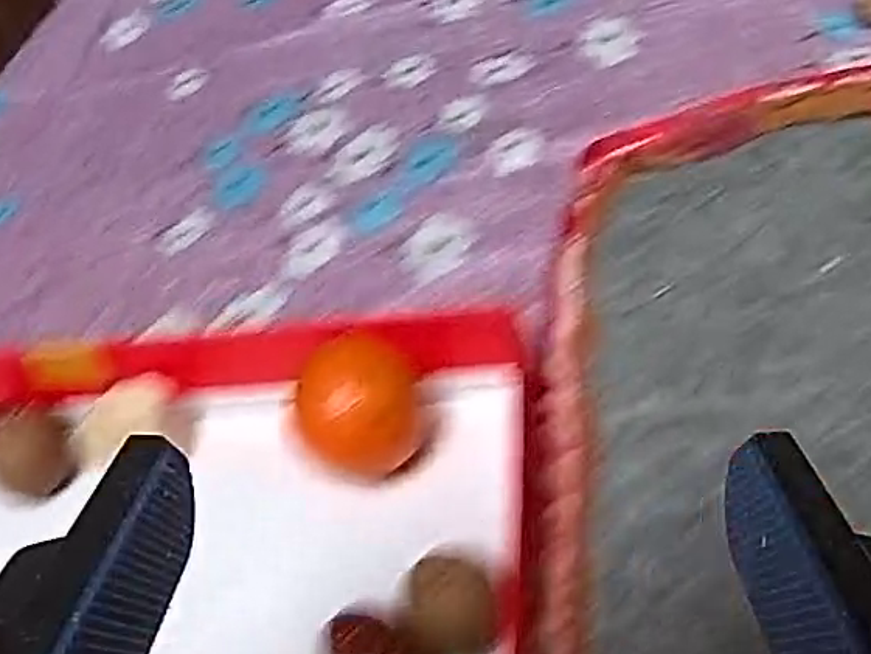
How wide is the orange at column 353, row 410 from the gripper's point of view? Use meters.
about 0.029 meters

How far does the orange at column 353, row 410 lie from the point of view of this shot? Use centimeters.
about 21.3 centimeters

